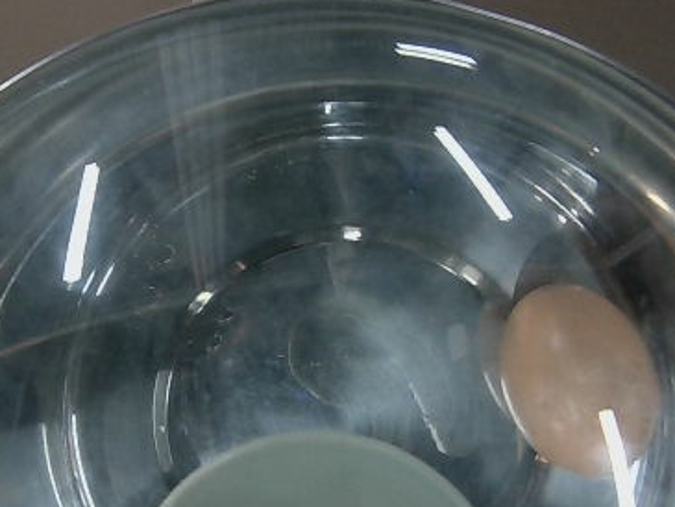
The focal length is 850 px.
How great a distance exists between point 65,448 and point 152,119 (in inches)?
3.85

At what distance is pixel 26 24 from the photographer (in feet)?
1.066

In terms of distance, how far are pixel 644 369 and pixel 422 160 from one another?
0.259 ft

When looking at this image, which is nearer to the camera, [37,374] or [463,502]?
[463,502]

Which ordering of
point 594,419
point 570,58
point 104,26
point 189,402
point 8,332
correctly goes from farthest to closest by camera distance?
point 104,26 > point 189,402 > point 594,419 > point 8,332 > point 570,58

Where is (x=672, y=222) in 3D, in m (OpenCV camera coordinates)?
(0.075, -0.007, 0.202)

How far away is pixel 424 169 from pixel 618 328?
0.066 m

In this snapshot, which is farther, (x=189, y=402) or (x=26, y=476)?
(x=189, y=402)

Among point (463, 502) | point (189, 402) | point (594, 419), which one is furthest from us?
point (189, 402)

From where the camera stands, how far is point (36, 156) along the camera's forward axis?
7.94 inches

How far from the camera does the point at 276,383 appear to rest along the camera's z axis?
26.3 centimetres

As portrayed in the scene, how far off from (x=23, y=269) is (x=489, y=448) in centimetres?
14.3

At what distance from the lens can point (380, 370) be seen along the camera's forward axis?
0.262 m

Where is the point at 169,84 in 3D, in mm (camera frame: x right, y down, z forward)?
(-41, -41, 206)

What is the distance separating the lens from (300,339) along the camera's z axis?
0.262 meters

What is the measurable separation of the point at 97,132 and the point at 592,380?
14.6 cm

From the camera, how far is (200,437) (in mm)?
260

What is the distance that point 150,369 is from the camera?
253 millimetres

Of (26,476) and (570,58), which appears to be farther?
(26,476)

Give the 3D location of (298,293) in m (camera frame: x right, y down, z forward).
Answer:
(-0.012, 0.012, 0.258)

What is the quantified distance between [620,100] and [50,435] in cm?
16.9

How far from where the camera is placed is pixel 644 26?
314 millimetres

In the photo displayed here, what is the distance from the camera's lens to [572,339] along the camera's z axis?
238mm
